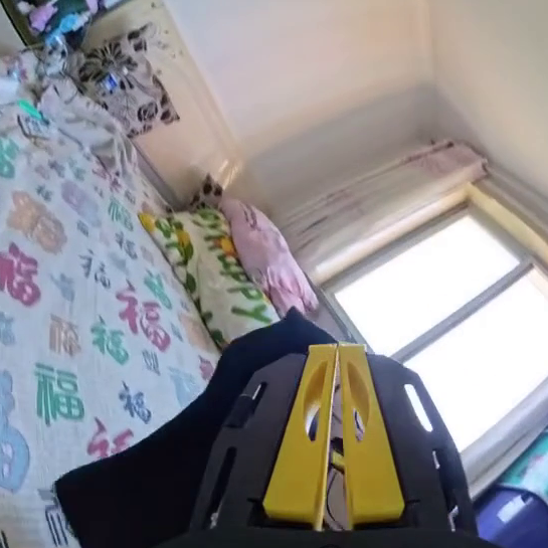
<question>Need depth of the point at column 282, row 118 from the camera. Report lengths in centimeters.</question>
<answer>About 195.9cm</answer>
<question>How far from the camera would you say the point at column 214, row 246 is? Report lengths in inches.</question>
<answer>About 55.7in</answer>
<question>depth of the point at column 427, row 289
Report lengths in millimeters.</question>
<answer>About 1748mm</answer>
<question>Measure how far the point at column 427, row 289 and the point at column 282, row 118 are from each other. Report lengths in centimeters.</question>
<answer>About 161.7cm</answer>
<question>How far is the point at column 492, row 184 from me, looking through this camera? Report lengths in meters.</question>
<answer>About 1.799m</answer>
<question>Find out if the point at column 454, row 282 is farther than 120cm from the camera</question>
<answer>Yes</answer>
